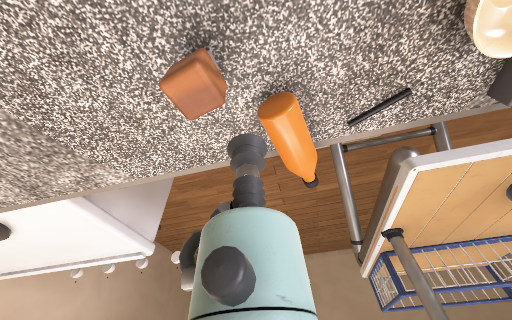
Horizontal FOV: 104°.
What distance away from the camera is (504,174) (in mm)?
373

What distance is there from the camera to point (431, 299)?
0.412 m

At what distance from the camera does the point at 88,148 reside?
0.375 m

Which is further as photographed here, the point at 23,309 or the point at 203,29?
the point at 23,309

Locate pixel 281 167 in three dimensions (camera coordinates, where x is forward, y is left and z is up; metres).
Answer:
(1.765, -0.224, -0.066)

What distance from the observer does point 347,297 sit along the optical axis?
108.86 inches

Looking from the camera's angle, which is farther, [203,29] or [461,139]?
[461,139]

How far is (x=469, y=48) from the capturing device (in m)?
0.281

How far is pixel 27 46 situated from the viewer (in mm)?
255

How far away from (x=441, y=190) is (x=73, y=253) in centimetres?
116.9

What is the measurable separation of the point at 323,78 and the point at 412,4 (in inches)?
4.89

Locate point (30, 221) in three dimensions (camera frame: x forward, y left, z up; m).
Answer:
(0.598, 0.671, -0.183)

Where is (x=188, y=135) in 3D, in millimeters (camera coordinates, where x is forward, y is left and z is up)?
(365, 123, 44)

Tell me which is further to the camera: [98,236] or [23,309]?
[23,309]

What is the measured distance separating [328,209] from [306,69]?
2258 mm

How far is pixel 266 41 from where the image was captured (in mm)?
263

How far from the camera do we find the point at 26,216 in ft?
1.897

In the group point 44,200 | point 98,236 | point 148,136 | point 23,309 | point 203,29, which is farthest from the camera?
point 23,309

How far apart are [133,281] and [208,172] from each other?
159.1 centimetres

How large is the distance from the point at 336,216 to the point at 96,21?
8.576ft

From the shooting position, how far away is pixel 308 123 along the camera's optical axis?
0.358m

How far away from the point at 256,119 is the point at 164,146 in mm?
183

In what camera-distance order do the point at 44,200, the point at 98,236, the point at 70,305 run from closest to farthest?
the point at 44,200
the point at 98,236
the point at 70,305
